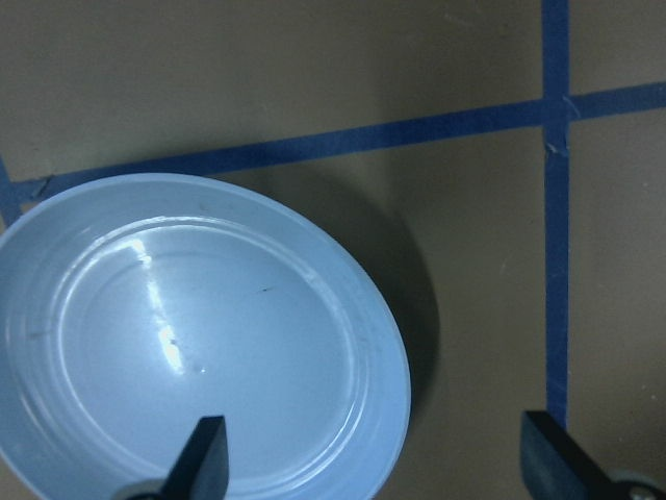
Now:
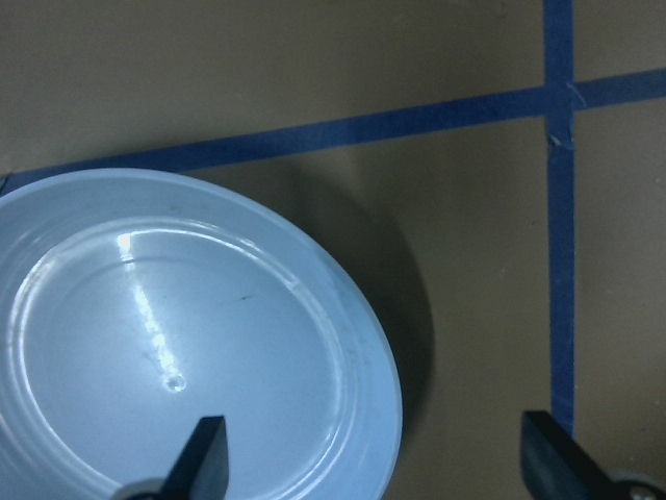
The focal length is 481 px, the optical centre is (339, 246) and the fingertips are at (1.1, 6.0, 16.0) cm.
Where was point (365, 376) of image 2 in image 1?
[376, 362]
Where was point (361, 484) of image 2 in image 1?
[372, 461]
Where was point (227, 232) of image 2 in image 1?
[251, 230]
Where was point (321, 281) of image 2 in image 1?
[337, 275]
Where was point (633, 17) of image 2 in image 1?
[623, 37]
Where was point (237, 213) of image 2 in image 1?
[261, 212]
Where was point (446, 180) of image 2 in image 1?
[453, 183]
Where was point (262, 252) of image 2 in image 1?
[283, 248]
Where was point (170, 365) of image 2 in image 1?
[196, 351]
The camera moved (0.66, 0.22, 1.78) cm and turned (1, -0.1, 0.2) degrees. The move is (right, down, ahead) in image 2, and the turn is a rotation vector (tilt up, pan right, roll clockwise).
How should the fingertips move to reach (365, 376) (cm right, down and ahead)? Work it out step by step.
In image 1: (376, 362)
Lens distortion: small
With the camera's turn undone = (376, 362) rotated by (-1, 0.1, -0.2) degrees = (377, 371)
Disparity in x = 377 - 365 = 12 px
Pixels from centre = 377 - 339 = 38 px
Depth = (focal length · move right - pixels from centre · move ahead) / disparity = (481 · 0.66 - 38 · 1.78) / 12 = (317.46 - 67.64) / 12 = 249.82 / 12 = 20.8 cm
Right of the camera = (x - centre x) · depth / focal length = (365 - 339) · 20.8 / 481 = 1.1 cm
Down from the camera = (y - centre y) · depth / focal length = (376 - 246) · 20.8 / 481 = 5.6 cm
Offset = (right, down, depth) - fingertips = (1.1, 5.6, 20.8) - (1.1, 6.0, 16.0) = (0.0, -0.4, 4.8) cm
Between the fingers? no
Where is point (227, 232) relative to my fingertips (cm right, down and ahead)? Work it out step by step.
In image 1: (251, 230)
Lens distortion: small
With the camera's turn undone = (251, 230) rotated by (-1, 0.1, -0.2) degrees = (252, 239)
Disparity in x = 252 - 227 = 25 px
Pixels from centre = 252 - 339 = -87 px
Depth = (focal length · move right - pixels from centre · move ahead) / disparity = (481 · 0.66 - (-87) · 1.78) / 25 = (317.46 - (-154.86)) / 25 = 472.32 / 25 = 18.9 cm
Right of the camera = (x - centre x) · depth / focal length = (227 - 339) · 18.9 / 481 = -4.4 cm
Down from the camera = (y - centre y) · depth / focal length = (232 - 246) · 18.9 / 481 = -0.6 cm
Offset = (right, down, depth) - fingertips = (-4.4, -0.6, 18.9) - (1.1, 6.0, 16.0) = (-5.5, -6.6, 2.9) cm
Between the fingers? no
